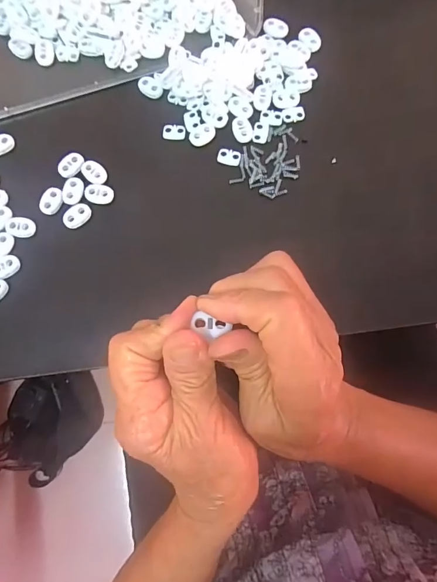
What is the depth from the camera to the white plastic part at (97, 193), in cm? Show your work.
Edges: (84, 194), (114, 194)
Physical span parallel to the image plane ~ 2.4 cm
Span in pixels = 114 - 84 = 30 px
Focal length ~ 380 px
Distance = focal length * physical span / span in pixels = 380 * 2.4 / 30 = 30.4 cm
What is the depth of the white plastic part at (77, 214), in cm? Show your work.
Edges: (65, 225), (89, 206)
Physical span parallel to the image plane ~ 2.4 cm
Span in pixels = sqrt((89 - 65)**2 + (225 - 206)**2) = 31 px
Distance = focal length * physical span / span in pixels = 380 * 2.4 / 31 = 29.4 cm
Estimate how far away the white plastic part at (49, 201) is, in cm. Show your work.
Edges: (51, 187), (51, 215)
Physical span parallel to the image plane ~ 2.2 cm
Span in pixels = 215 - 187 = 28 px
Distance = focal length * physical span / span in pixels = 380 * 2.2 / 28 = 29.9 cm
